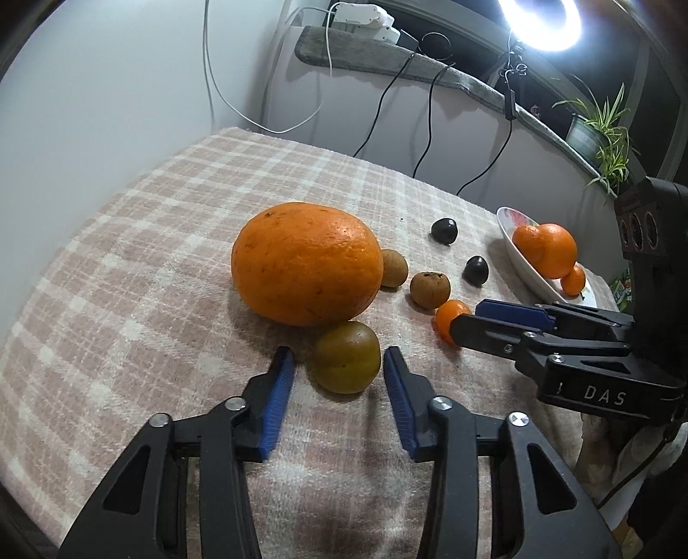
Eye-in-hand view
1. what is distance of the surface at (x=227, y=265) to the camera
5.9 in.
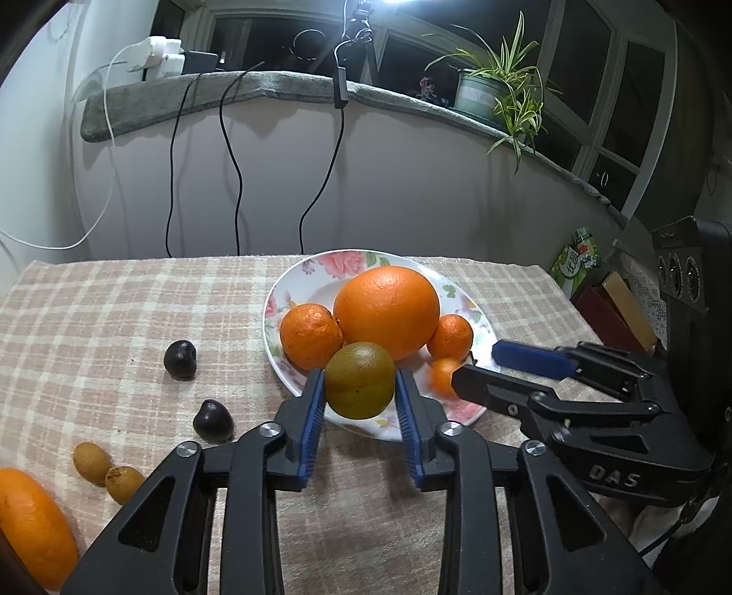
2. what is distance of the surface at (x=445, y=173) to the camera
17.9 in.
